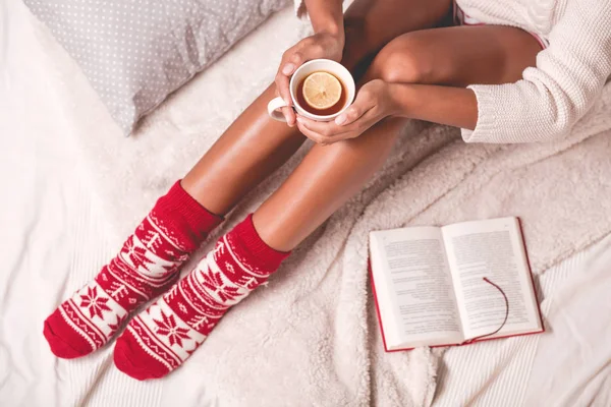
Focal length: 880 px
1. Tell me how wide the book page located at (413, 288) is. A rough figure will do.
About 0.1 m.
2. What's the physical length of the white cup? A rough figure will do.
About 0.1 m.
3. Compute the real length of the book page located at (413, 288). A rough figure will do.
About 0.2 m.
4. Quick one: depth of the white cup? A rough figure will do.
About 1.1 m.
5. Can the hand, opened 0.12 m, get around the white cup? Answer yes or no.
Yes.
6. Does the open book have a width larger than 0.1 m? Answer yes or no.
Yes.
